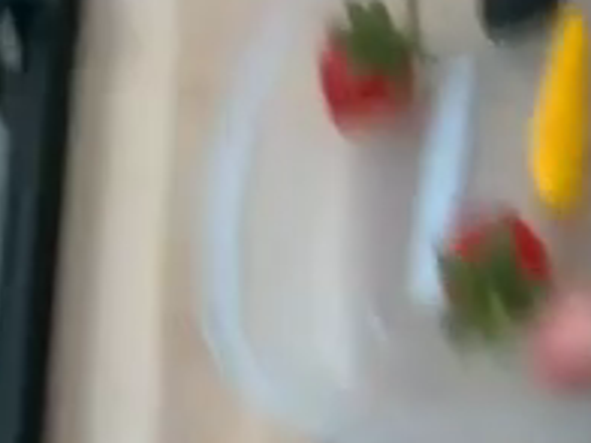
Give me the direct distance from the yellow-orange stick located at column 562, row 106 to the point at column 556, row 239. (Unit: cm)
4cm.
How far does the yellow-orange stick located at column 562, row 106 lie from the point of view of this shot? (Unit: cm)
29cm.
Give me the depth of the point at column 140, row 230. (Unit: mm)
391mm.
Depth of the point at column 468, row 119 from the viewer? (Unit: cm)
33cm.
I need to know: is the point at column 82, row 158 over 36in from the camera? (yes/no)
No.
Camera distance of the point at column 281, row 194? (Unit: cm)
36cm.
